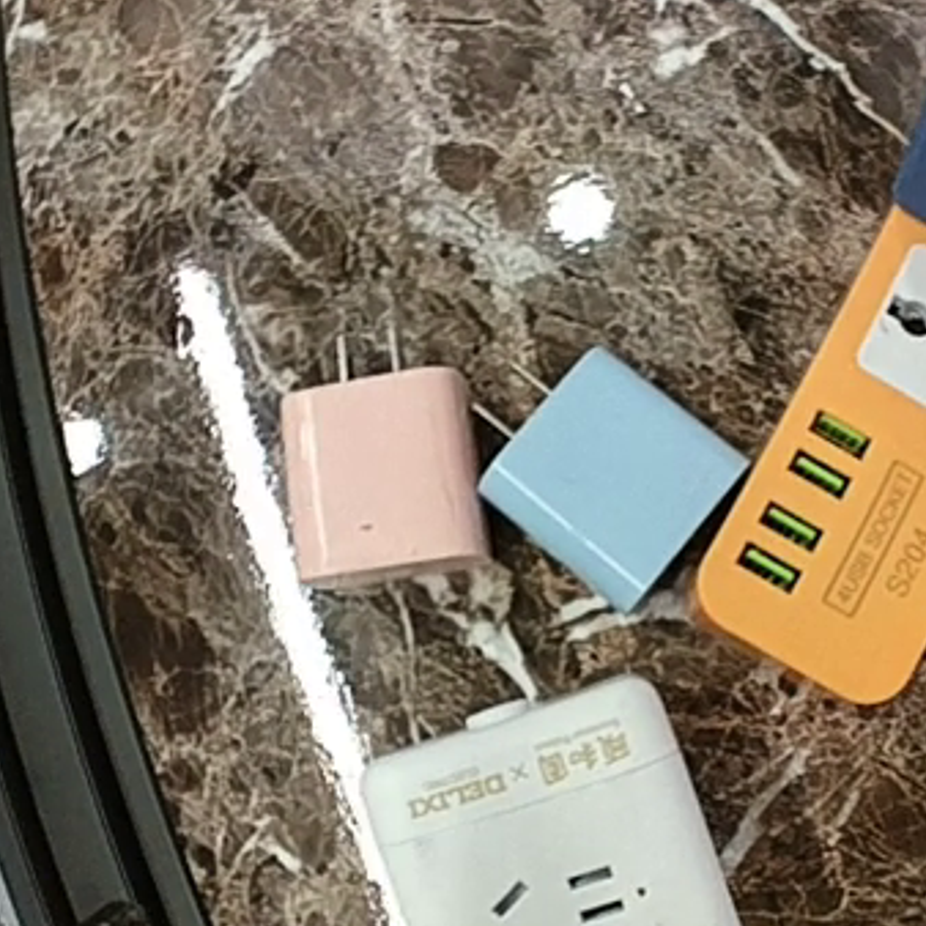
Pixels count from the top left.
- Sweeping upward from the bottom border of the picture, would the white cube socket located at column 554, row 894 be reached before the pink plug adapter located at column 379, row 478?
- Yes
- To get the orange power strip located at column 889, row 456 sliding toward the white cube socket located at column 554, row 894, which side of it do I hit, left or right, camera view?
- Right
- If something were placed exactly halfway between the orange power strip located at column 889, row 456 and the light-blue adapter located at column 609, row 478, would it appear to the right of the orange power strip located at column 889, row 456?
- No
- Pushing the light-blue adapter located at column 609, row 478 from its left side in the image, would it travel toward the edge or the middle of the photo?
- The edge
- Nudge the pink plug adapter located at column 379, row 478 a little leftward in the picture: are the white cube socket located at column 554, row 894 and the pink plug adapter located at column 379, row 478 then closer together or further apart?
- Further apart
